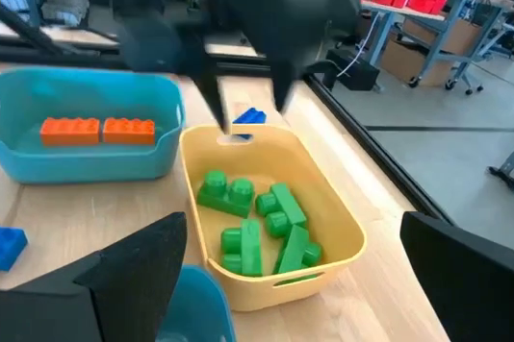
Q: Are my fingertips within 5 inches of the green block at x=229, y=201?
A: no
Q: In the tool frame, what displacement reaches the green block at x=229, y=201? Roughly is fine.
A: 2 inches left; 4 inches down; 9 inches forward
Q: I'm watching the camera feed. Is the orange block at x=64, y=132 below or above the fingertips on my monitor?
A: above
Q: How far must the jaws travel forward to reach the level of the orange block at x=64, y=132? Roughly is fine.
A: 11 inches
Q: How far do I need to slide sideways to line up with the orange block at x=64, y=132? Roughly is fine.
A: 10 inches left
